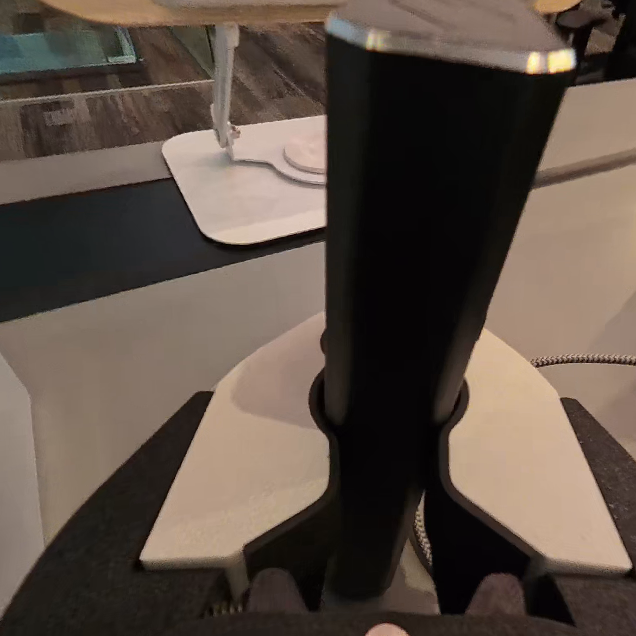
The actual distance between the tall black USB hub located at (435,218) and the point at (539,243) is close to 0.29 m.
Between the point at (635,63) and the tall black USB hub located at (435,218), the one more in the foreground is the tall black USB hub located at (435,218).
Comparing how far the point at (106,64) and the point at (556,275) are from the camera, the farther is the point at (106,64).
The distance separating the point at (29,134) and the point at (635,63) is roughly 2.28 m.
